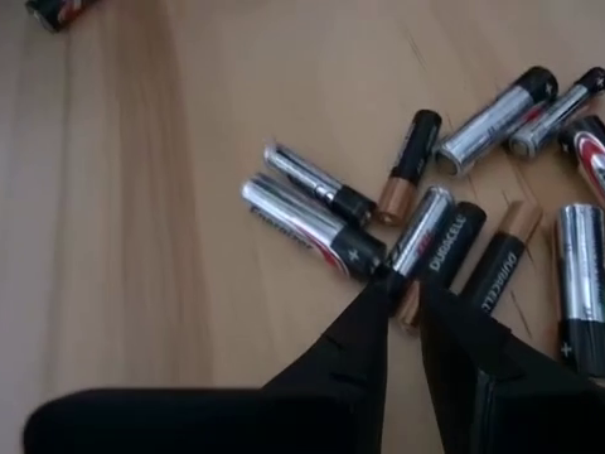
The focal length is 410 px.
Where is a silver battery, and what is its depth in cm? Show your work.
Location: (581, 260)
Opposite edges: (577, 204), (586, 321)
Span in the image = sqrt((586 - 577)^2 + (321 - 204)^2) = 117 px
Physical span: about 3.3 cm
Distance from the camera = focal length * physical span / span in the image = 410 * 3.3 / 117 = 11.6 cm
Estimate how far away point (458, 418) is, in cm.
7.5
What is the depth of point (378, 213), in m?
0.130
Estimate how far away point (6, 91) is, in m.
0.177
